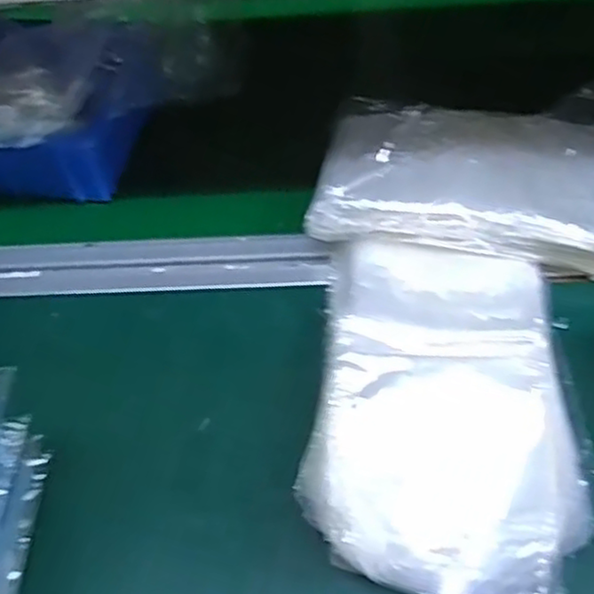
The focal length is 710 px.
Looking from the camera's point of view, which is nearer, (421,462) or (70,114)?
(421,462)

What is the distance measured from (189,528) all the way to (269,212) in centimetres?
23.8

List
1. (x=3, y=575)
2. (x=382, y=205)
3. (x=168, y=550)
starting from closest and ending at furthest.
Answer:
1. (x=3, y=575)
2. (x=168, y=550)
3. (x=382, y=205)

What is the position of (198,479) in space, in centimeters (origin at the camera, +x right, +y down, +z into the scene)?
(-5.1, 9.4, 36.8)

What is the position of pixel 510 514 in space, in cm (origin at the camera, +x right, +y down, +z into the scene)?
(10.0, 10.2, 33.0)

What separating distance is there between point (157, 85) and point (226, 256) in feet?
0.378

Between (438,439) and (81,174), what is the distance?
287 mm

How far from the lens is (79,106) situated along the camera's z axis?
0.428m

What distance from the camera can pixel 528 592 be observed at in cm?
31.2

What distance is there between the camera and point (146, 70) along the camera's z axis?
0.427 metres

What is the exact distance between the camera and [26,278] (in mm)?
476

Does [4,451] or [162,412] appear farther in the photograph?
[162,412]

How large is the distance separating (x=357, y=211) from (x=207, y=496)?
17.9 centimetres

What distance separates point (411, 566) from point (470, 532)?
3.2 cm

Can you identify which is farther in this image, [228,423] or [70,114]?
[70,114]

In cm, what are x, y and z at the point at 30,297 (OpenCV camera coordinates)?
(-17.7, 0.0, 47.6)

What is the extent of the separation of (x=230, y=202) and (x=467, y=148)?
17.5 cm

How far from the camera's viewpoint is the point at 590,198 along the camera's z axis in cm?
42.4

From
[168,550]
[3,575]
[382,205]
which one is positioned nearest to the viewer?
[3,575]

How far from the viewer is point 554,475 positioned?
339 millimetres

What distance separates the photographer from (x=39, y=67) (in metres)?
0.431

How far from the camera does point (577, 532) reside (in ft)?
1.065

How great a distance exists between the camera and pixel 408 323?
1.266 ft
